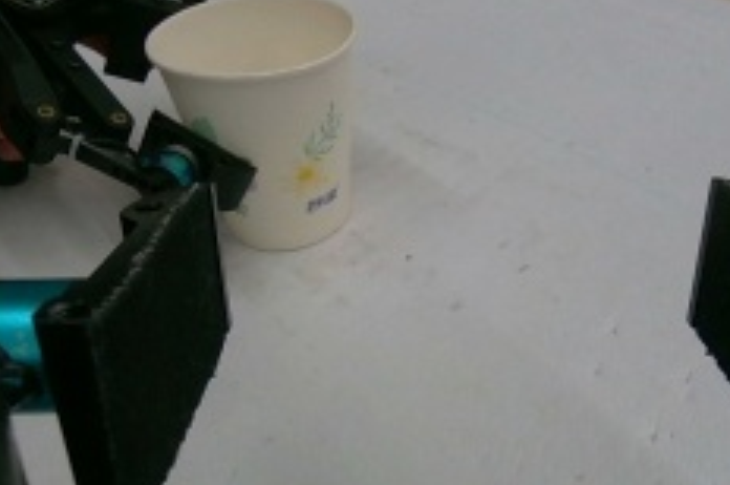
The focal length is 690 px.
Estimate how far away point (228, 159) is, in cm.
23.7
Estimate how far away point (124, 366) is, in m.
0.077
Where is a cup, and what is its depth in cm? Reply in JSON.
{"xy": [250, 51], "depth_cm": 27.1}
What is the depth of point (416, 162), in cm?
31.4
